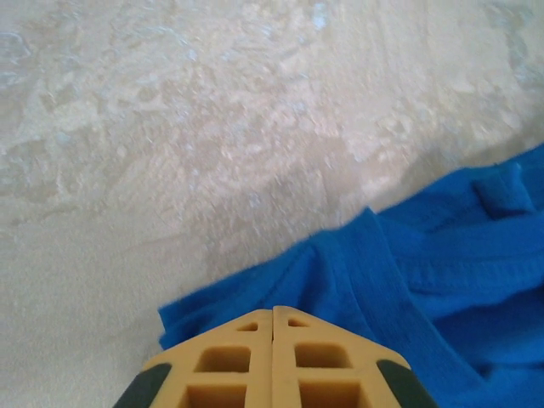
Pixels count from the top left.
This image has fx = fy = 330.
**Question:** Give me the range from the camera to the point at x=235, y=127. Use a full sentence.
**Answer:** The distance from the camera to the point at x=235, y=127 is 14.7cm.

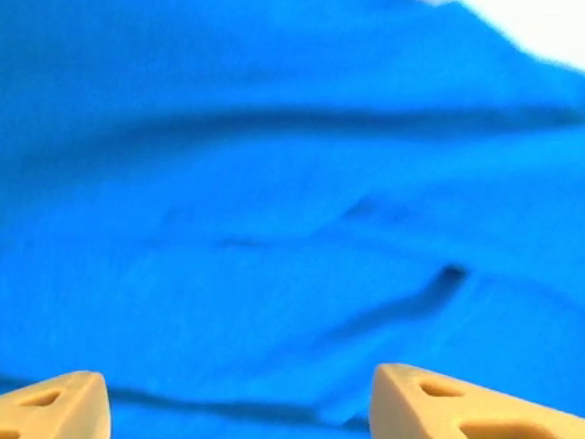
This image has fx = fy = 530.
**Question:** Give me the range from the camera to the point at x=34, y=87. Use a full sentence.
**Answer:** The distance from the camera to the point at x=34, y=87 is 12.7cm.

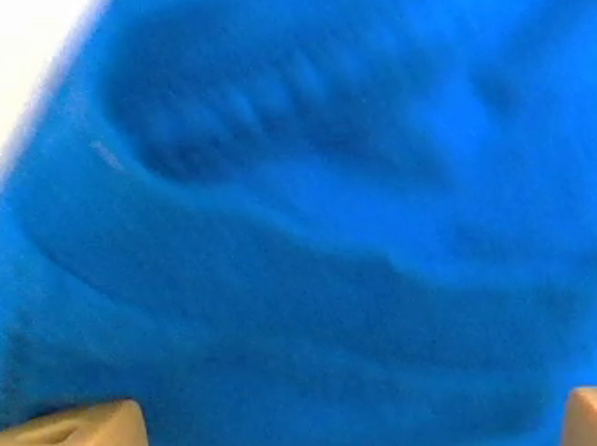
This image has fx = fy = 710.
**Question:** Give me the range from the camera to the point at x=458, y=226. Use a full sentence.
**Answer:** The distance from the camera to the point at x=458, y=226 is 9.9cm.

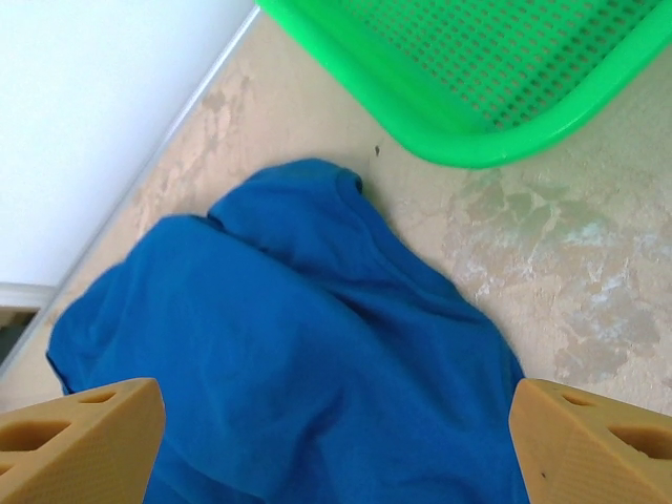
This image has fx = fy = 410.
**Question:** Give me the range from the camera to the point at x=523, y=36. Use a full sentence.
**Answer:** The distance from the camera to the point at x=523, y=36 is 28.3cm.

